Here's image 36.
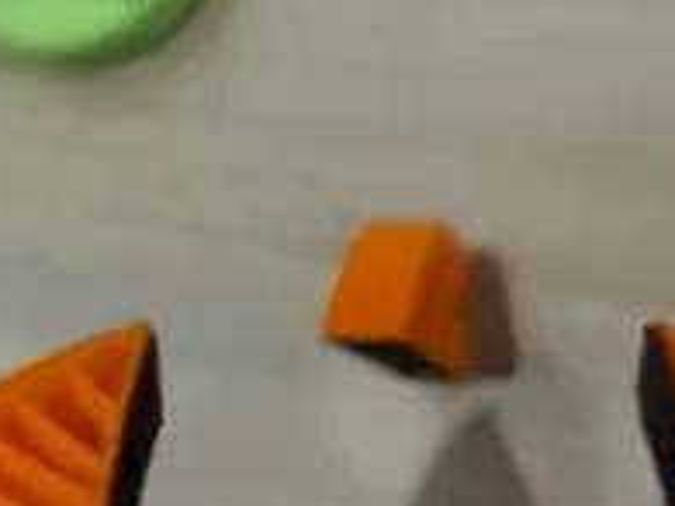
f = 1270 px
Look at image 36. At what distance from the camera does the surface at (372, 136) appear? 38.7cm
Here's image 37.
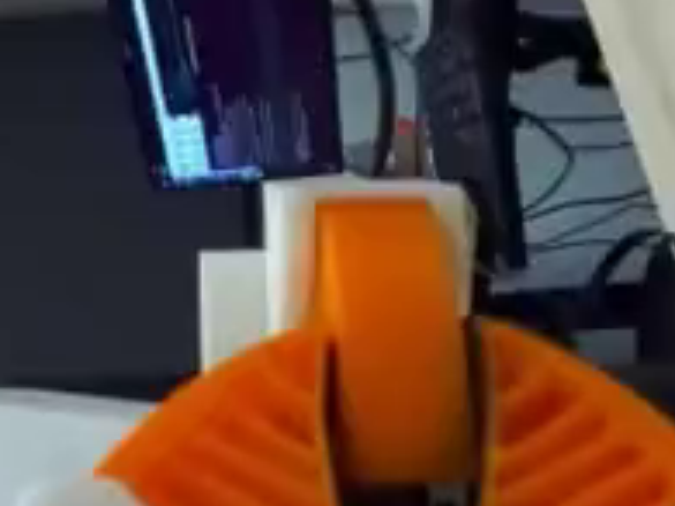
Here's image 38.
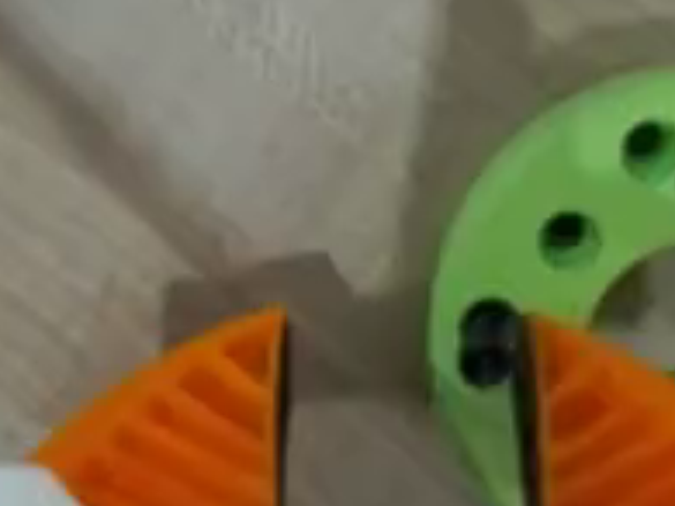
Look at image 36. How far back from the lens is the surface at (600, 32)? 37.7cm
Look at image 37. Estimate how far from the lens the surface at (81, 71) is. 355.7cm
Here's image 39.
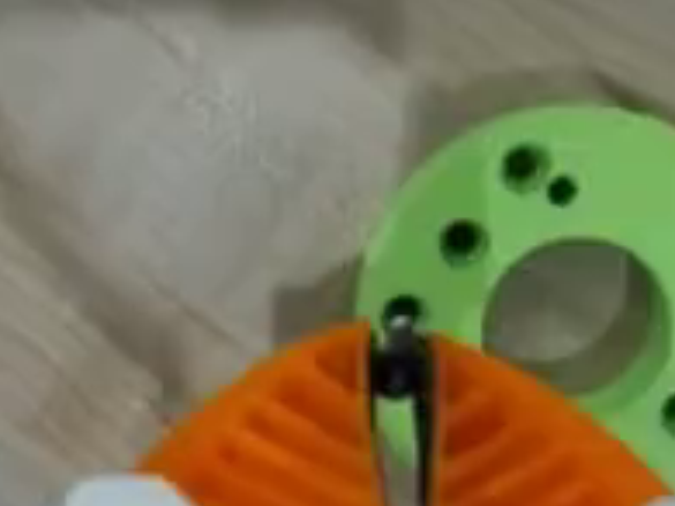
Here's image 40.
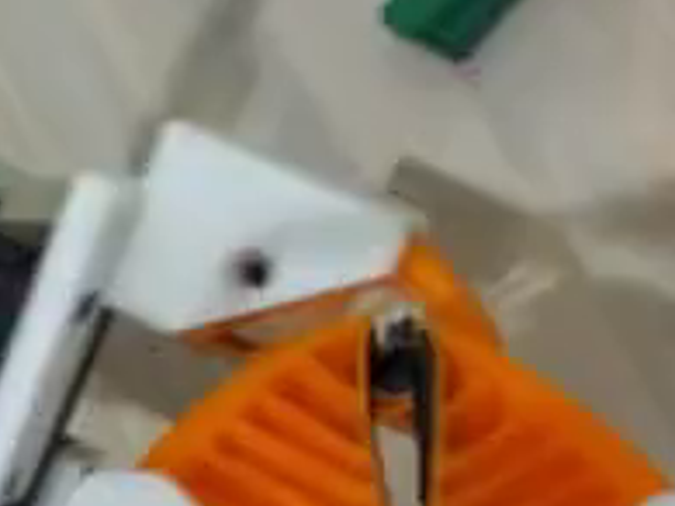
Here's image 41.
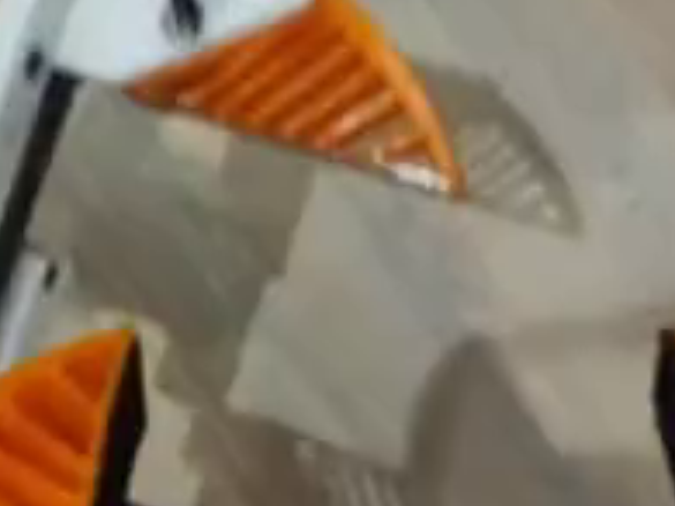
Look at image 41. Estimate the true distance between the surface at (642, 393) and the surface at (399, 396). 8.4cm
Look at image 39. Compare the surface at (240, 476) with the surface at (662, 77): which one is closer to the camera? the surface at (240, 476)
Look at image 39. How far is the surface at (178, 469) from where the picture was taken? 16.8cm
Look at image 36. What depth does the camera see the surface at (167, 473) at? 37.8cm
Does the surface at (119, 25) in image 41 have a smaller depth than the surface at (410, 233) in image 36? yes
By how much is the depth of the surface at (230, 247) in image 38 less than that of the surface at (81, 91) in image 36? 18.6cm
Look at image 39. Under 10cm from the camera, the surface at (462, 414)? no
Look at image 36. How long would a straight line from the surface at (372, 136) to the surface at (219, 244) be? 5.7cm
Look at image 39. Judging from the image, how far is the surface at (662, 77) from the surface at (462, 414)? 11.8cm
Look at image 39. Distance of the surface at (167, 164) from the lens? 27.0cm
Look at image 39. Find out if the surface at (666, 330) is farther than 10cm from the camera yes
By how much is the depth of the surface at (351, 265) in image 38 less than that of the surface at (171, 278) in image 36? 16.5cm
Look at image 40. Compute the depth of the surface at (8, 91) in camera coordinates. 46.1cm
